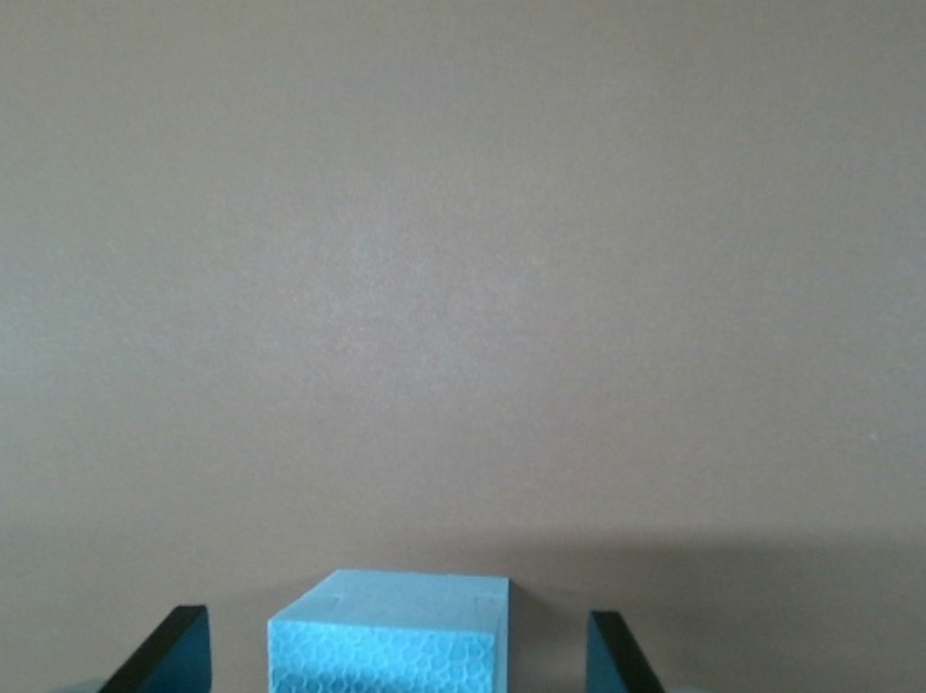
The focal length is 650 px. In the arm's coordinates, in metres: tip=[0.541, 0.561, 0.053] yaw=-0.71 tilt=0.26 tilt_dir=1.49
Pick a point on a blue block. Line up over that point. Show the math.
Blue block: at (389, 687)
Spot straight below the gripper: (404, 623)
Error right in the image ~ -0.002 m
Error up in the image ~ -0.014 m
Image right, in the arm's axes = (cos(yaw), sin(yaw)) = (cos(-0.71), sin(-0.71)) = (0.758, -0.652)
Image up, in the arm's axes = (-sin(yaw), cos(yaw)) = (0.652, 0.758)
Move = error right * image right + error up * image up = -0.002 * (0.758, -0.652) + (-0.014) * (0.652, 0.758) = (-0.011, -0.009) m
Goal = tip + move = (0.541, 0.561) + (-0.011, -0.009) = (0.530, 0.552) m
Distance to move = sqrt((-0.011)**2 + (-0.009)**2) = 0.014 m
Lined up to begin with (within 0.02 m)? 0.014 < 0.02, so yes
